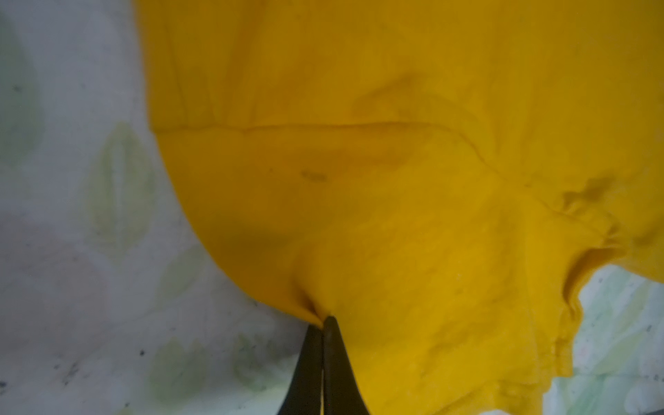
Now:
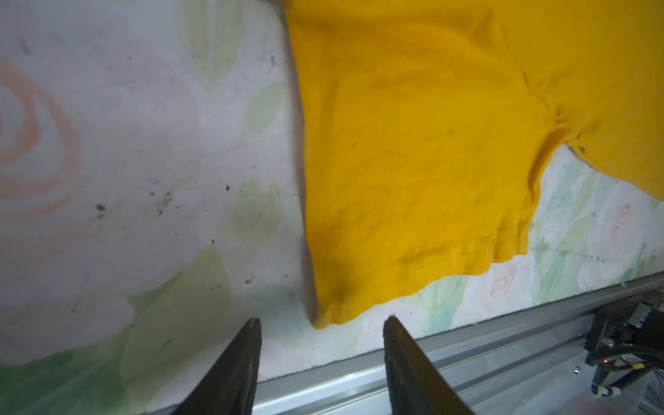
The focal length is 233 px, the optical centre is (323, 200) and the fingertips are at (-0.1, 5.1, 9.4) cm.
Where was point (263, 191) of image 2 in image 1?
[184, 351]
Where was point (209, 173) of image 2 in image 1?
[121, 340]
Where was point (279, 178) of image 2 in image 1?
[203, 337]
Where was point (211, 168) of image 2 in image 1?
[122, 336]
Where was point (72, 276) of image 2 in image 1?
out of view
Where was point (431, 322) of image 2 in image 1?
out of view
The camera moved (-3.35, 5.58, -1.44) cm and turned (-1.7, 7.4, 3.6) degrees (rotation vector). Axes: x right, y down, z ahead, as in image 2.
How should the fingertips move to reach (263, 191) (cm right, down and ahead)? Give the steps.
Same point in image 1: (184, 351)
Lens distortion: small
Corrected for the turn = (184, 351) rotated by (1.7, -7.4, -3.6) degrees = (154, 364)
Parallax in y = 364 − 191 = 173 px
Pixels from centre = 364 − 200 = 164 px
Depth = (focal length × move down − pixels from centre × move ahead) ÷ parallax = (233 × 5.58 − 164 × (-1.44)) ÷ 173 = (1300.14 − (-236.16)) ÷ 173 = 1536.3 ÷ 173 = 8.9 cm
Right of the camera = (x − centre x) × depth ÷ focal length = (263 − 323) × 8.9 ÷ 233 = -2.3 cm
Down from the camera = (y − centre y) × depth ÷ focal length = (191 − 200) × 8.9 ÷ 233 = -0.3 cm
Offset = (right, down, depth) − fingertips = (-2.3, -0.3, 8.9) − (-0.1, 5.1, 9.4) = (-2.2, -5.4, -0.5) cm
If I closed now, would that point be between the fingertips? no
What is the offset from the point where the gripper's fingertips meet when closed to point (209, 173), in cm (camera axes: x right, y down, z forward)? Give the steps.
Same point in image 1: (121, 340)
Lens distortion: small
Corrected for the turn = (121, 340) rotated by (1.7, -7.4, -3.6) degrees = (77, 363)
Parallax in y = 363 − 173 = 190 px
Pixels from centre = 363 − 200 = 163 px
Depth = (focal length × move down − pixels from centre × move ahead) ÷ parallax = (233 × 5.58 − 163 × (-1.44)) ÷ 190 = (1300.14 − (-234.72)) ÷ 190 = 1534.86 ÷ 190 = 8.1 cm
Right of the camera = (x − centre x) × depth ÷ focal length = (209 − 323) × 8.1 ÷ 233 = -4.0 cm
Down from the camera = (y − centre y) × depth ÷ focal length = (173 − 200) × 8.1 ÷ 233 = -0.9 cm
Offset = (right, down, depth) − fingertips = (-4.0, -0.9, 8.1) − (-0.1, 5.1, 9.4) = (-3.9, -6.0, -1.3) cm
If I closed now, would that point be between the fingertips? no
